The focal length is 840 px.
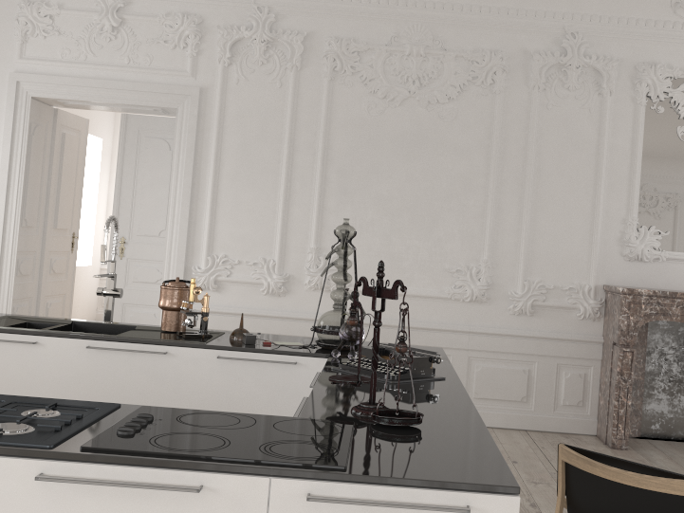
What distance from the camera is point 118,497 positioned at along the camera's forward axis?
1.98 meters

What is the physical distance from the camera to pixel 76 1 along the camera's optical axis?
7.01 meters

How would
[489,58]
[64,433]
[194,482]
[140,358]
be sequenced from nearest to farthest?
[194,482] < [64,433] < [140,358] < [489,58]

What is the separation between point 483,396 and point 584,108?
252cm

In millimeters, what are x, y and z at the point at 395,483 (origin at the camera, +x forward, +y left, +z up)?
(1955, -124, -522)

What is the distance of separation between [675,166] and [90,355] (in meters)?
4.94

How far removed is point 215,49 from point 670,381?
469cm

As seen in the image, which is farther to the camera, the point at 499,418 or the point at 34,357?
the point at 499,418

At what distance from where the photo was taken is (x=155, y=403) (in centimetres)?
404

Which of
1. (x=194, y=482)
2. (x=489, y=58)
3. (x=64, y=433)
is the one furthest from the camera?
(x=489, y=58)

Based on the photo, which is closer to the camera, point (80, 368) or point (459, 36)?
point (80, 368)

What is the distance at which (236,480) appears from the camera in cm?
197

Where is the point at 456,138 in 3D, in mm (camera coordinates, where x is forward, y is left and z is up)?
(6863, -949, 974)

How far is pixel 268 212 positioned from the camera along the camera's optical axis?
6.95m

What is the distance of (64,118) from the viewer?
7754 mm

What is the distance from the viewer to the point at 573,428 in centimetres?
682

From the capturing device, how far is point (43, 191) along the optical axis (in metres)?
7.56

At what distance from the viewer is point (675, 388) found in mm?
6902

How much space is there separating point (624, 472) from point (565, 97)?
4.68 m

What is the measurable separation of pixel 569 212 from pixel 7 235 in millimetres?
4619

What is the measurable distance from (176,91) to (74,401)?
15.7 ft

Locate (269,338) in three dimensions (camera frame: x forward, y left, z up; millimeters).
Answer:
(4468, 377, -427)

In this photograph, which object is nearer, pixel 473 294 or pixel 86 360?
pixel 86 360
